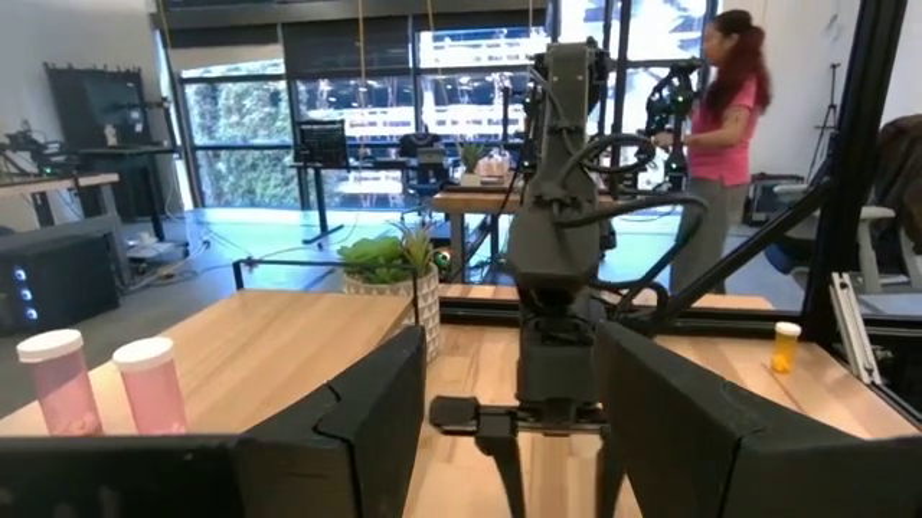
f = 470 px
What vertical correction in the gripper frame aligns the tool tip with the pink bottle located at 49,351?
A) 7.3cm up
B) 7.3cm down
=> B
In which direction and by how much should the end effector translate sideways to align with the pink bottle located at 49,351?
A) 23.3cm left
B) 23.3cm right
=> A
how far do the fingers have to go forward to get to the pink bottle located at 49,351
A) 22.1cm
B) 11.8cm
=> B
